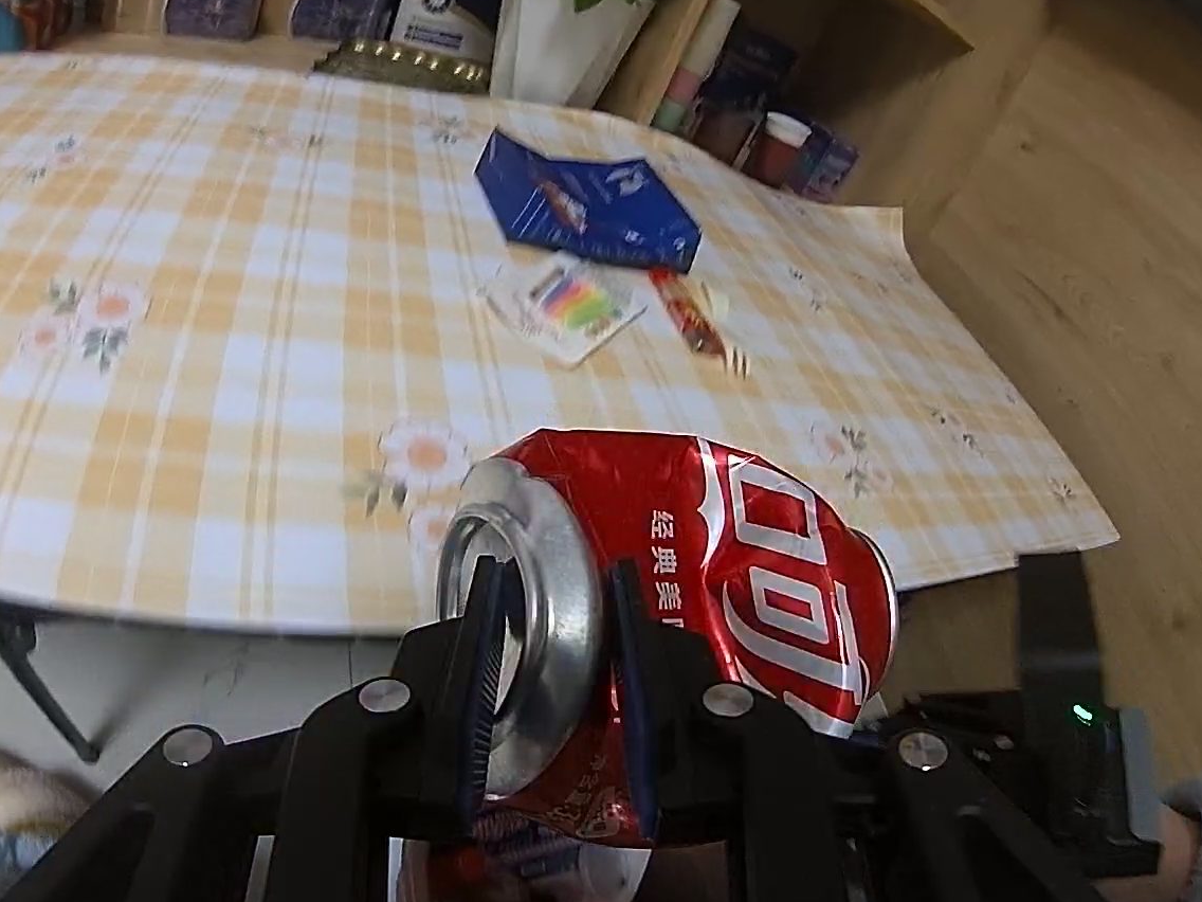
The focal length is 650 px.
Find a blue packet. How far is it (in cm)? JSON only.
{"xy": [600, 211], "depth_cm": 48.9}
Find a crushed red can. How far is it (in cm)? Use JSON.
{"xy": [742, 555], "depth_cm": 13.6}
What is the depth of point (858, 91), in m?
0.892
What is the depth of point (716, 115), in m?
0.810
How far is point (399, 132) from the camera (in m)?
0.512
